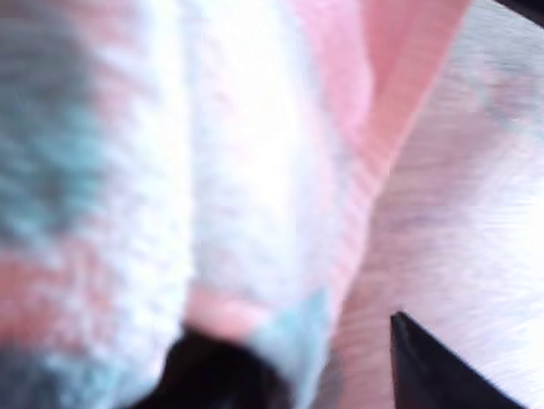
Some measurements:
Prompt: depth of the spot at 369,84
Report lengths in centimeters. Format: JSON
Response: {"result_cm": 17.7}

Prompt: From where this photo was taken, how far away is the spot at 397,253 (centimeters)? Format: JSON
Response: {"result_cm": 18.5}

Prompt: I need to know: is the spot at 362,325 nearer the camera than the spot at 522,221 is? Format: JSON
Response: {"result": true}

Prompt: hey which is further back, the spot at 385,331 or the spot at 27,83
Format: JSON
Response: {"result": "spot at 385,331"}

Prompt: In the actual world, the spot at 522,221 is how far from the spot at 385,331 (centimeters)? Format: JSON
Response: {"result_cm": 9.5}

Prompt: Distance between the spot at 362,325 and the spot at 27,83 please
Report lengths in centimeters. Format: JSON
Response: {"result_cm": 11.3}

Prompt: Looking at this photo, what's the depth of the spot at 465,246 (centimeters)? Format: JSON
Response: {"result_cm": 21.2}

